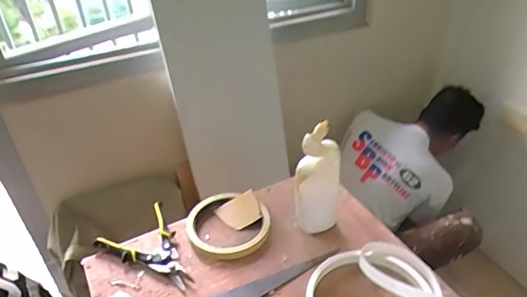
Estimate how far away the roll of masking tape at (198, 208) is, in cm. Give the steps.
Edge pixels: (185, 223), (270, 223)
Real span ≈ 18.9 cm
Span in the image = 270 - 185 = 85 px
Focal length ≈ 440 px
Depth = focal length * real span / span in the image = 440 * 18.9 / 85 = 97.8 cm
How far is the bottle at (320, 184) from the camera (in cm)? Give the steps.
Edge pixels: (320, 122), (317, 233)
Real span ≈ 22.8 cm
Span in the image = sqrt((320 - 317)^2 + (233 - 122)^2) = 111 px
Depth = focal length * real span / span in the image = 440 * 22.8 / 111 = 90.4 cm
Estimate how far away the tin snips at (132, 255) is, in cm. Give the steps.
Edge pixels: (93, 243), (192, 280)
Real span ≈ 22.1 cm
Span in the image = sqrt((192 - 93)^2 + (280 - 243)^2) = 106 px
Depth = focal length * real span / span in the image = 440 * 22.1 / 106 = 91.7 cm
